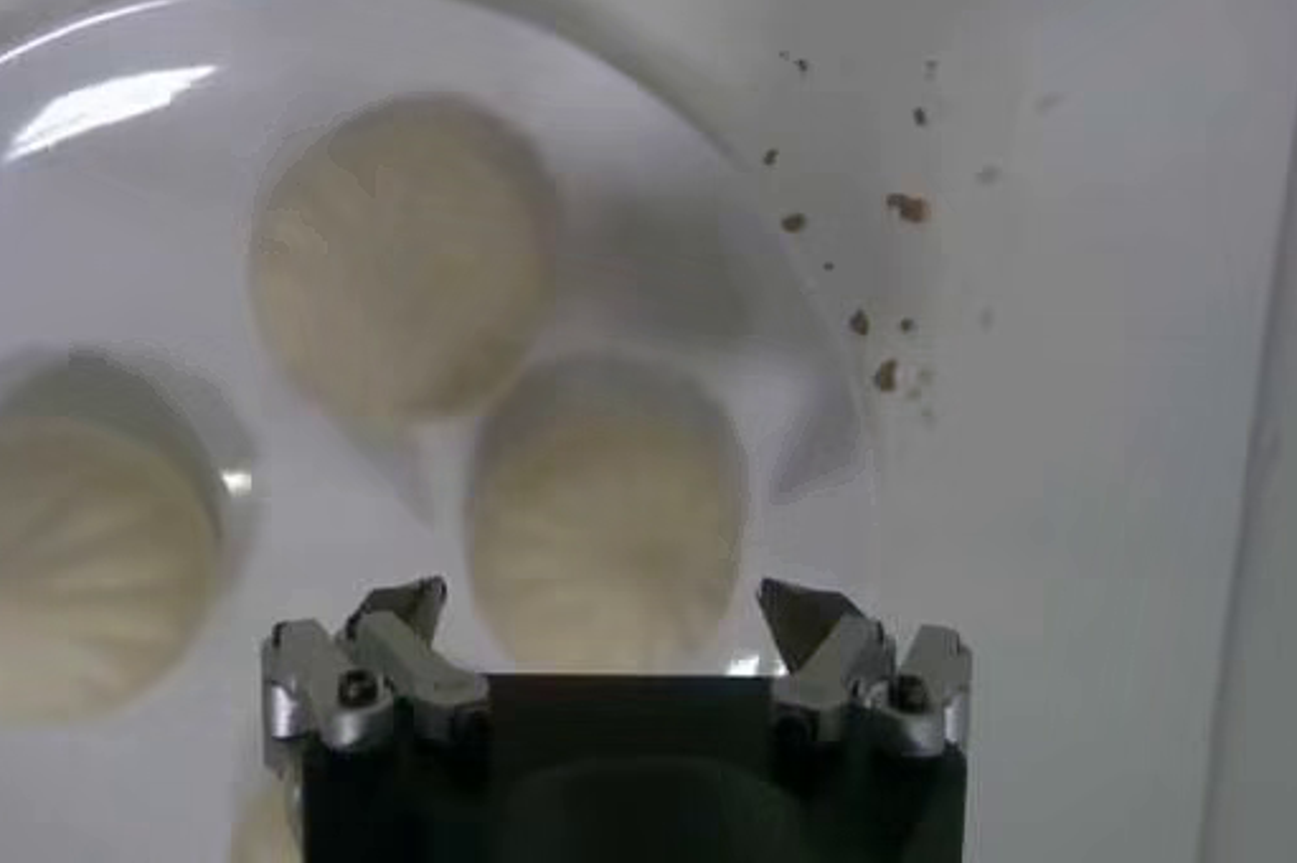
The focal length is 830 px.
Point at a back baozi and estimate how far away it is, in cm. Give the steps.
Position in the image: (607, 511)
Endpoints: (473, 541), (737, 541)
Span in the image = 737 − 473 = 264 px
True span ≈ 8.4 cm
Depth = focal length × true span ÷ span in the image = 830 × 8.4 ÷ 264 = 26.4 cm
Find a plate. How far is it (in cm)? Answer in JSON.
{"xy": [49, 209], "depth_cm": 21.9}
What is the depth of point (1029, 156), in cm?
27.6
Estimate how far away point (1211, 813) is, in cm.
30.8
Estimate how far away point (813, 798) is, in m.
0.135
